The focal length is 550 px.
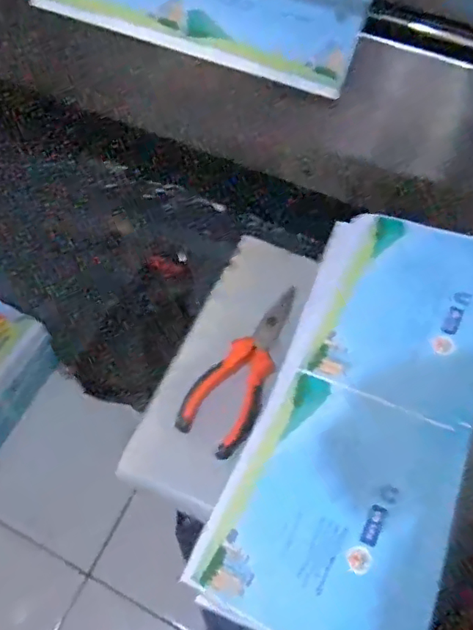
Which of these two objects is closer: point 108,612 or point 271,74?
point 271,74

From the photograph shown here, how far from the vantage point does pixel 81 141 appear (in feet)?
2.313

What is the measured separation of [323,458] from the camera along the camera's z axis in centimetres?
35.9

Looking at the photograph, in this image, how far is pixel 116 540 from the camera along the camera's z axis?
1.023 m

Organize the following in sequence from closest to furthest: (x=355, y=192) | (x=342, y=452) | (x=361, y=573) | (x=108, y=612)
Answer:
(x=361, y=573), (x=342, y=452), (x=355, y=192), (x=108, y=612)

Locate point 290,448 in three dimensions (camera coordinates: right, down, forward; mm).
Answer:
(35, 87, 368)

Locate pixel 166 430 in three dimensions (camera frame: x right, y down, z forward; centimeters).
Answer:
(-5.7, 9.2, 44.5)

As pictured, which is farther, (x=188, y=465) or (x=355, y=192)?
(x=355, y=192)

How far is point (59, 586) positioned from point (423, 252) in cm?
91.3

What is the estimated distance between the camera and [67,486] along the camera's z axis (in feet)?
3.383

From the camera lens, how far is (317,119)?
21.89 inches

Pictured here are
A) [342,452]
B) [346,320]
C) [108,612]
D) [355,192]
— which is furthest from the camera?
[108,612]

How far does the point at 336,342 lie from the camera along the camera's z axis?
405 mm

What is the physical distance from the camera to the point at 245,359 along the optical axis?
1.499 feet

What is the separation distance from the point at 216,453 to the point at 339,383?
0.376 feet

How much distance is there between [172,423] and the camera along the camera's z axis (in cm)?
44.7

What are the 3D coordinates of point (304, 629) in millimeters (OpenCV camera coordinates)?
(37, 173, 312)

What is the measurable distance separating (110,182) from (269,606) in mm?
554

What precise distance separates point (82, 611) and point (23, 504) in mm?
217

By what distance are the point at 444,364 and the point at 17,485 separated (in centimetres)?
90.0

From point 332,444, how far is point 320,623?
0.334ft

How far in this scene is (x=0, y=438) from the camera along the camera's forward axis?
103.1cm

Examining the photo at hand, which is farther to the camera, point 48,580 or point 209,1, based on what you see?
point 48,580
